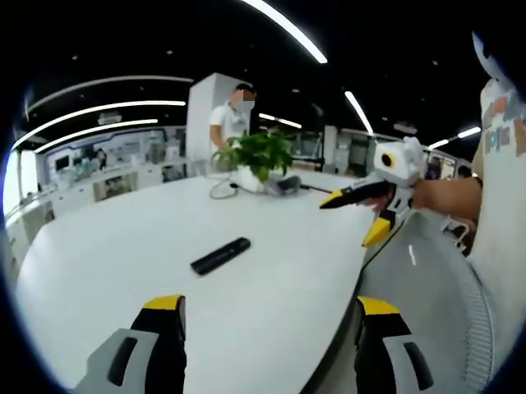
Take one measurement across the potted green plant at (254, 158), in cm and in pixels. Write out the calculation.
Real span ≈ 27.5 cm
Edges: (239, 174), (281, 133)
Apparent span = √((281 − 239)² + (174 − 133)²) = 59 px
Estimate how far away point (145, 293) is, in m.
0.223
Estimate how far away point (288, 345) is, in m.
0.175
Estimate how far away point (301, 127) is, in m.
3.726
